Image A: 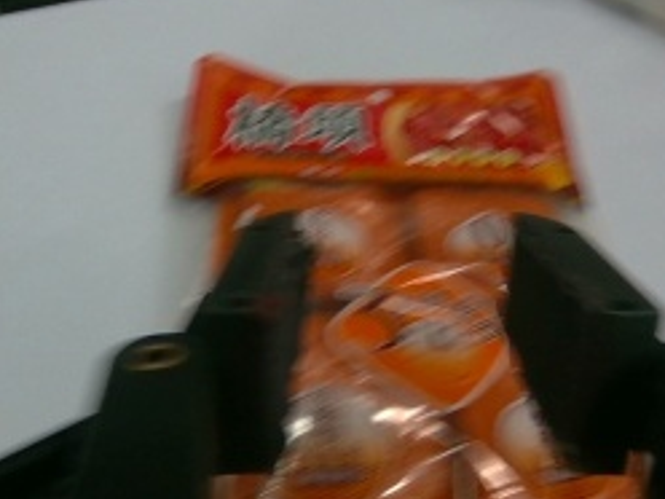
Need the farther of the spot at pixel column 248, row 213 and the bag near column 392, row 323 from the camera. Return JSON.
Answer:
{"value": "spot at pixel column 248, row 213"}
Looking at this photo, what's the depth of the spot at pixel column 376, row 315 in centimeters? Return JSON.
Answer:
{"value_cm": 19.3}
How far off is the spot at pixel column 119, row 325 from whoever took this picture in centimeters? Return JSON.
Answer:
{"value_cm": 20.9}
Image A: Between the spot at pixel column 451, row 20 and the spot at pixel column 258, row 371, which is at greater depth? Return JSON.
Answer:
{"value": "spot at pixel column 451, row 20"}
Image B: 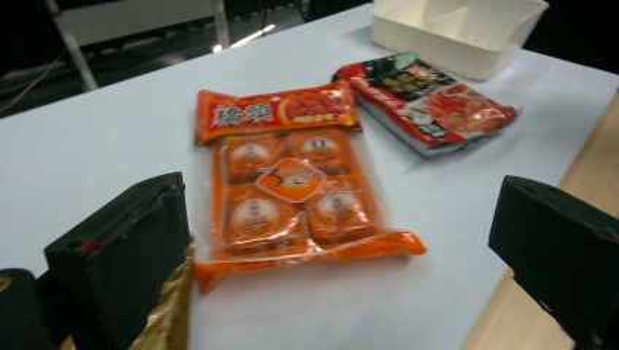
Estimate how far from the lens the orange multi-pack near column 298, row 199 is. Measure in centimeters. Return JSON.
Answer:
{"value_cm": 26.2}
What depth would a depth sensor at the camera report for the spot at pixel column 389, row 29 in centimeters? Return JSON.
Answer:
{"value_cm": 52.3}
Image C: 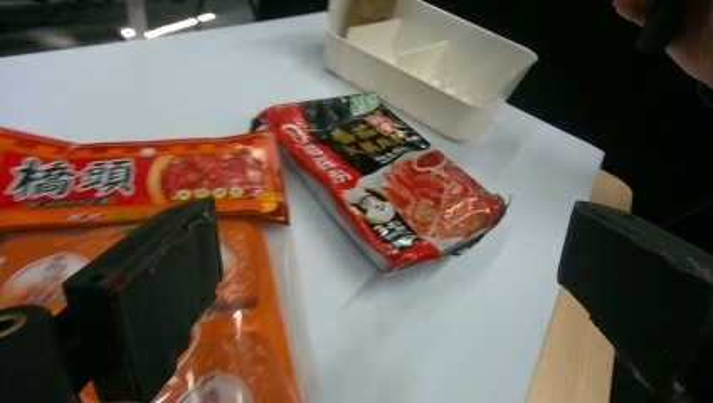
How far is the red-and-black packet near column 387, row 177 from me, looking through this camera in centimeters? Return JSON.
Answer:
{"value_cm": 30.4}
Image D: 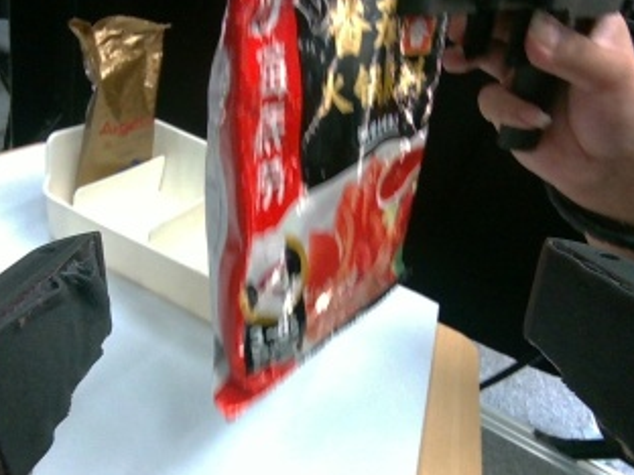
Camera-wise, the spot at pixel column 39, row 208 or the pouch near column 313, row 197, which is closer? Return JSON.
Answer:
{"value": "pouch near column 313, row 197"}
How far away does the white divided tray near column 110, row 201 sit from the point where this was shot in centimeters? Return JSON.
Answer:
{"value_cm": 39.0}
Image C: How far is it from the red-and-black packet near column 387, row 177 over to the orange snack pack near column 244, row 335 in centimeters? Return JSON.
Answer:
{"value_cm": 17.0}
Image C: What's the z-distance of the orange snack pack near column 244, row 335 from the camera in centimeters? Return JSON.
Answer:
{"value_cm": 18.2}
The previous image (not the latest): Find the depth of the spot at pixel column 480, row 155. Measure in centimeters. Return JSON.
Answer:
{"value_cm": 41.4}
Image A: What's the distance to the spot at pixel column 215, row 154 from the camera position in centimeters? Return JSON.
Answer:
{"value_cm": 26.5}
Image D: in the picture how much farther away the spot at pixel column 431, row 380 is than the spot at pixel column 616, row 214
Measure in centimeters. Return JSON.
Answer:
{"value_cm": 13.0}
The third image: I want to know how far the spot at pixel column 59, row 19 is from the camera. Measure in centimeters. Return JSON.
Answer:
{"value_cm": 164.2}
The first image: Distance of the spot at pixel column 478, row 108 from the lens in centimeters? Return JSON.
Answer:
{"value_cm": 29.6}
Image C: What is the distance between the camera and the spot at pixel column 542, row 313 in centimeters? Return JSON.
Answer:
{"value_cm": 26.8}
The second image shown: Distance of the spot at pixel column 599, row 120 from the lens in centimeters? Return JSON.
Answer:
{"value_cm": 41.1}
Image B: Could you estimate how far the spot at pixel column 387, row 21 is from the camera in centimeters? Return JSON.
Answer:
{"value_cm": 51.5}
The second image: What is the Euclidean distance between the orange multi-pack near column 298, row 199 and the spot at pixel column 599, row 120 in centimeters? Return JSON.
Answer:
{"value_cm": 42.6}
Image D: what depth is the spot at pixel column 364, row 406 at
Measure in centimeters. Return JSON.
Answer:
{"value_cm": 34.2}
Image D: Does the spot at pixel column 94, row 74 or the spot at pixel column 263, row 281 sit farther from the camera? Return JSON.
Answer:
{"value": "spot at pixel column 94, row 74"}
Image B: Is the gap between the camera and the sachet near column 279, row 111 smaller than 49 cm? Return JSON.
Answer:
{"value": true}
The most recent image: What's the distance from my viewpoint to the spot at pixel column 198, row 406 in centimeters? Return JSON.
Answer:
{"value_cm": 28.9}
